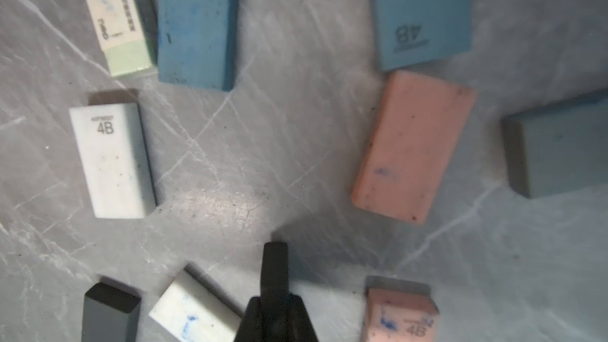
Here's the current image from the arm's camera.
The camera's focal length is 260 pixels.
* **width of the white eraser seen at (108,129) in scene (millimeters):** 26
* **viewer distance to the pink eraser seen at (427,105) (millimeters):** 79
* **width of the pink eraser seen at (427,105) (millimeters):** 25
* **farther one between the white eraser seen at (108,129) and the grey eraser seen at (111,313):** grey eraser
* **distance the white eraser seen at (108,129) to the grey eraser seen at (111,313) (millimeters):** 84
